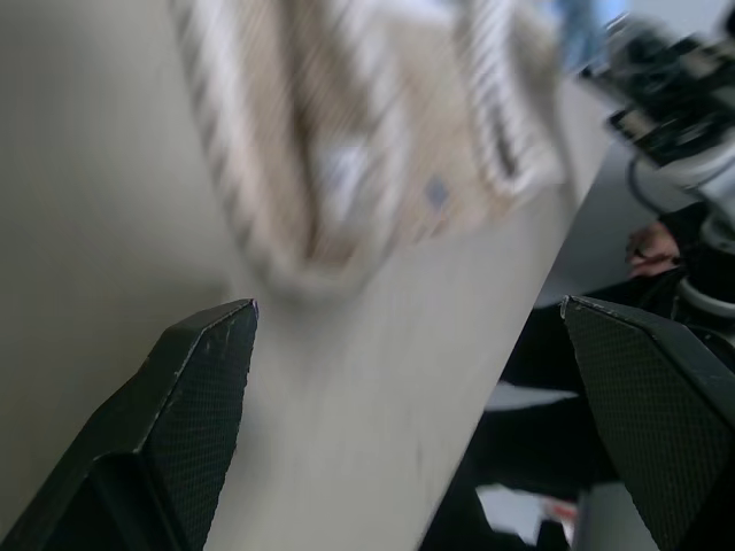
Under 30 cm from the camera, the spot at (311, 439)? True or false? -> True.
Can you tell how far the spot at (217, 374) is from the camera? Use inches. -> Roughly 3.0 in.
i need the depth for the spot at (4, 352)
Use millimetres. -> Roughly 78 mm.
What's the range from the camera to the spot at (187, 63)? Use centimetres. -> Roughly 11.1 cm.
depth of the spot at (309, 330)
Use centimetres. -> Roughly 13.5 cm.
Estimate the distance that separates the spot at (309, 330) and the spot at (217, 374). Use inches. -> Roughly 2.3 in.
